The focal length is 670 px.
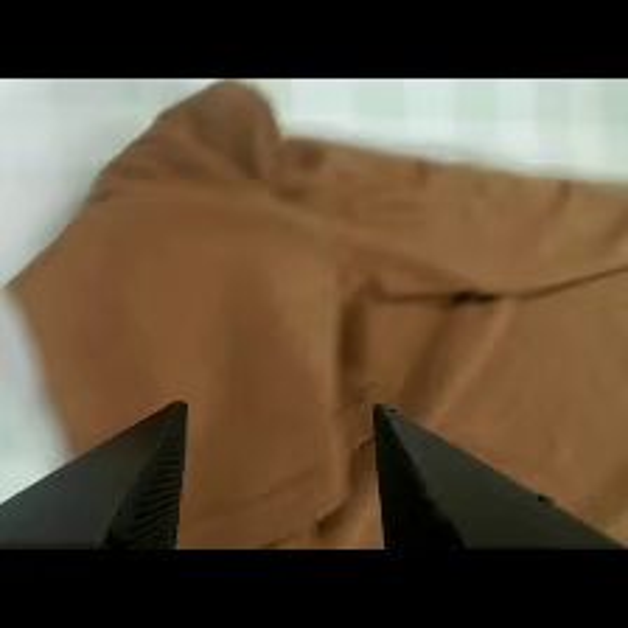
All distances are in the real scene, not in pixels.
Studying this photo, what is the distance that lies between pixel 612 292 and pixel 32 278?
39.0 cm

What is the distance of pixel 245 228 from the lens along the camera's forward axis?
1.004ft

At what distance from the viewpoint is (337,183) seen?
1.116 feet

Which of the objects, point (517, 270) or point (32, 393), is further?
point (517, 270)

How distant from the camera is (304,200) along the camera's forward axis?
32.9 cm

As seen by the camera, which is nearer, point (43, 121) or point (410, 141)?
point (43, 121)

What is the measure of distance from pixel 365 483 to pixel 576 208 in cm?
24.5

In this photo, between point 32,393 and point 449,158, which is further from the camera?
point 449,158

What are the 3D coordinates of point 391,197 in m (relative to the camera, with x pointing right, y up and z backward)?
(0.053, 0.068, -0.361)

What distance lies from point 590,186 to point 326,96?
223mm

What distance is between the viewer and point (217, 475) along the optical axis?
0.303 m

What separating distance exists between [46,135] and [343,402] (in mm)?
187

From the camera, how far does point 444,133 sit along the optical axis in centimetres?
38.1

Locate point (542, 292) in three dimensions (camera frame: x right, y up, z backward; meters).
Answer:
(0.162, 0.021, -0.438)

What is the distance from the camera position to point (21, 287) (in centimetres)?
25.8

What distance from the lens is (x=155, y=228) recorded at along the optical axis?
0.935 feet

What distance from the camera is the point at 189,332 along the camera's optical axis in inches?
11.61

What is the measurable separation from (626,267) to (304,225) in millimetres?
277

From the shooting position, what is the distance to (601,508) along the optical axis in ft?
1.517

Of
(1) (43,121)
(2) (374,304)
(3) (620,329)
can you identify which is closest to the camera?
(1) (43,121)

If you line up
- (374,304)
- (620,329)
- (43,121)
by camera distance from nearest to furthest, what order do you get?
(43,121), (374,304), (620,329)

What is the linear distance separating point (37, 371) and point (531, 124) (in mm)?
328

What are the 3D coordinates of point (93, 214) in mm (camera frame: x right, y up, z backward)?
(-80, 45, -272)
